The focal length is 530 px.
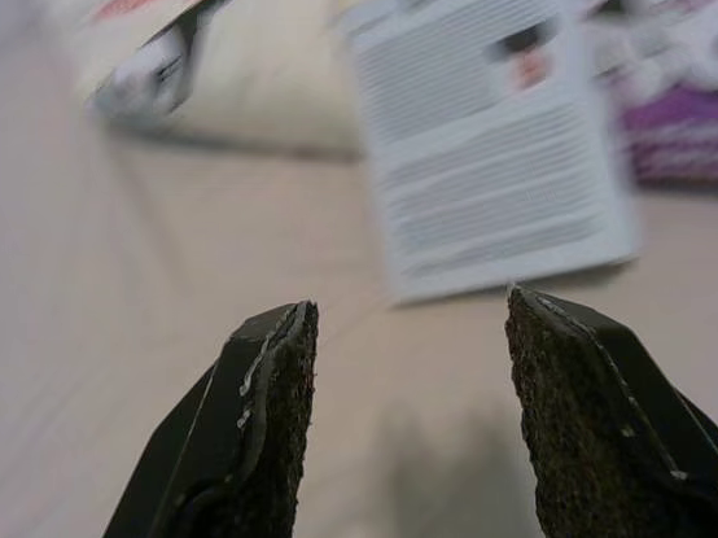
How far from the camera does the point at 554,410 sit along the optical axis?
83 mm

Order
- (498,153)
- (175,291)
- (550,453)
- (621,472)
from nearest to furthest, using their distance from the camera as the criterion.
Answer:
1. (621,472)
2. (550,453)
3. (498,153)
4. (175,291)

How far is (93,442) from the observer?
1.115ft

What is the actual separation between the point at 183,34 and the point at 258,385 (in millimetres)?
361

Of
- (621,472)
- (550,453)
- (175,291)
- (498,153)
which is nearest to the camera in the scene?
(621,472)

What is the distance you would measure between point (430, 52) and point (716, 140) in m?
0.158

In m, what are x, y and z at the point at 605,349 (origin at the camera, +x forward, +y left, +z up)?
(0.074, -0.035, -0.011)

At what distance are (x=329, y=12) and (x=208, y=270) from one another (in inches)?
7.74

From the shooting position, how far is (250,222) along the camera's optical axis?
394mm

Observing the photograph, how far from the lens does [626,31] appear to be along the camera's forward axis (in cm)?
27.3

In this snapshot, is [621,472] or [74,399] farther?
[74,399]

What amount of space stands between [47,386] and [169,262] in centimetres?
11.9

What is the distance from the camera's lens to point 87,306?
0.402 m

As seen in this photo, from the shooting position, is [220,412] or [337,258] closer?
[220,412]

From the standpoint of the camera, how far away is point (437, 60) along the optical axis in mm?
309

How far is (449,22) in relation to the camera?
0.305 metres

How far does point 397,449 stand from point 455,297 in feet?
0.308

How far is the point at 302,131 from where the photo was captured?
37.2 cm

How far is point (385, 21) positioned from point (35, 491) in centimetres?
36.5

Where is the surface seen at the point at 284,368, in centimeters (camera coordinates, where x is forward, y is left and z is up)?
(8.1, 1.1, -1.5)

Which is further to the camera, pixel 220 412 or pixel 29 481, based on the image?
pixel 29 481

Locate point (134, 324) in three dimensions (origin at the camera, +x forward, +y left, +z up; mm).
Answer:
(380, 161, -40)

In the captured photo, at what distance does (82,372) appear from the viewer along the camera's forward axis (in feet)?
1.219
